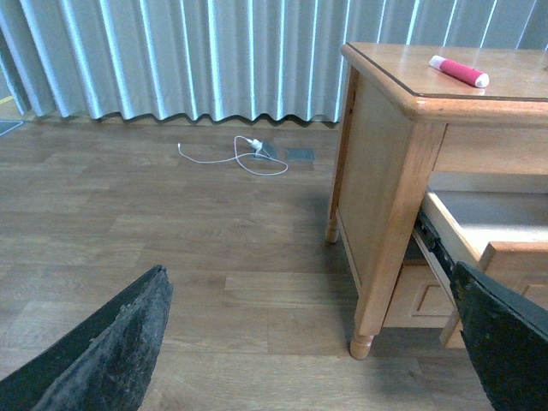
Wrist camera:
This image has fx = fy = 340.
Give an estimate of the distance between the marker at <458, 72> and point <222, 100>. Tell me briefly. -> Roughly 4.4 ft in a straight line.
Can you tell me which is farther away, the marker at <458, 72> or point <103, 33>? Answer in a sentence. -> Point <103, 33> sits farther back.
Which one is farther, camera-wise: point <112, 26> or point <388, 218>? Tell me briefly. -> Point <112, 26>, I'd say.
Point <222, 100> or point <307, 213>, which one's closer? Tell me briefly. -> Point <307, 213>, I think.
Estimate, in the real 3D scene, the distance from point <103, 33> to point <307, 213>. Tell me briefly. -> Looks like 3.9 ft.
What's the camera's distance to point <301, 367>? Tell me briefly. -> Somewhere near 2.1 ft.
